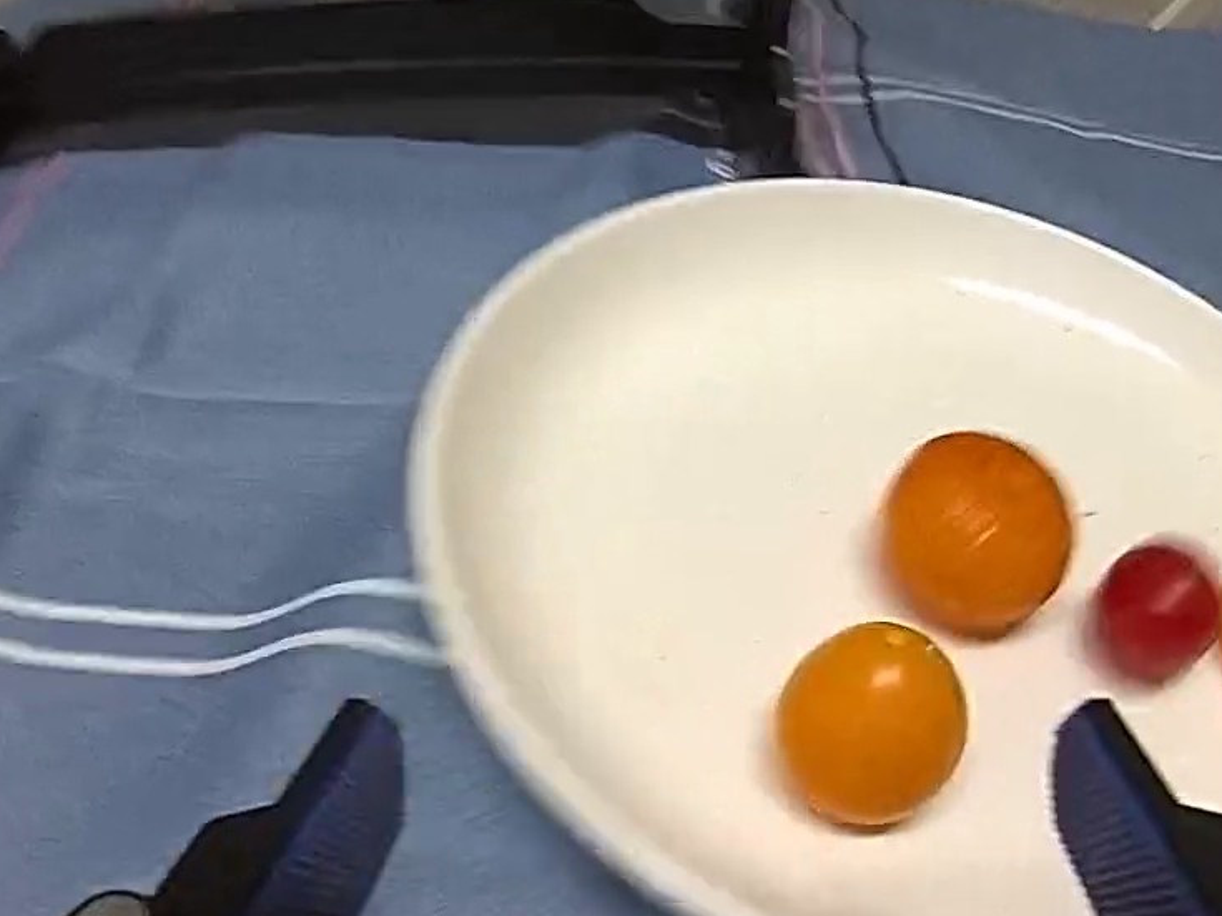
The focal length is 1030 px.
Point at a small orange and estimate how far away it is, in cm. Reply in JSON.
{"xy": [975, 526], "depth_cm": 21.2}
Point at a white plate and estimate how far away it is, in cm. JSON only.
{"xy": [660, 436], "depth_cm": 26.1}
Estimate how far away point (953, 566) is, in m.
0.21
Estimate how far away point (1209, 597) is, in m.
0.20
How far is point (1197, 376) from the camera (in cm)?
29.4
